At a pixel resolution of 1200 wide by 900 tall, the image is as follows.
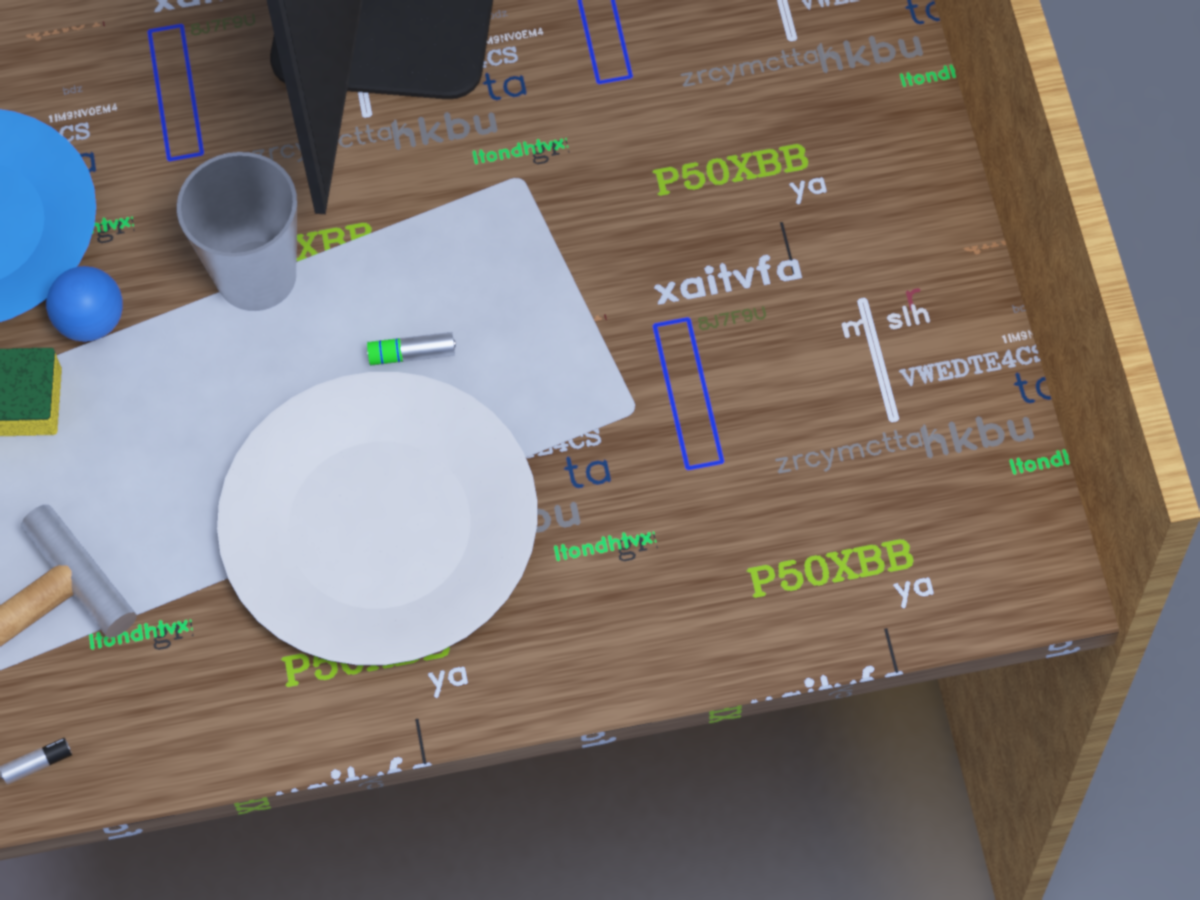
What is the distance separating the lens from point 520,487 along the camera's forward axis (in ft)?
6.890

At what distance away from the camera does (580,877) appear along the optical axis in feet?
9.238

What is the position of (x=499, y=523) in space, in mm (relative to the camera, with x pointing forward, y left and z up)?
(2095, 74, -54)

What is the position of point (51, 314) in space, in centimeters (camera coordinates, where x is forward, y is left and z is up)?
(214.6, 41.1, 10.2)

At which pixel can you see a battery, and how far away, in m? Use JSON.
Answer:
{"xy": [411, 348], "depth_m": 2.152}

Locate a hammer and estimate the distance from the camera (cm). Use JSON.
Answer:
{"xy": [63, 581], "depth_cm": 207.0}

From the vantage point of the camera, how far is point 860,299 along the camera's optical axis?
218.1cm

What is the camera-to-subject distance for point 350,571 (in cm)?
209.0

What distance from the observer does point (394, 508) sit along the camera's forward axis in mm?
2111

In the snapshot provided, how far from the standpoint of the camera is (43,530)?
2.085m

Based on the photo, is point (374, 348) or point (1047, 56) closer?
point (1047, 56)

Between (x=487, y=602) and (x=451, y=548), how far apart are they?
5.8cm

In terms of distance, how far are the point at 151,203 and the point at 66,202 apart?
0.065 m

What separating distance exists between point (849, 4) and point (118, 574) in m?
0.738

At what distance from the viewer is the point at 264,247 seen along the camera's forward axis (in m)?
2.085

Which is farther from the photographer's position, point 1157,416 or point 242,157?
point 242,157

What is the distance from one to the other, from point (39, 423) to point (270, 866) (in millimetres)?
829

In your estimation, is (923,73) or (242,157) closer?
(242,157)

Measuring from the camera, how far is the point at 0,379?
213.0cm
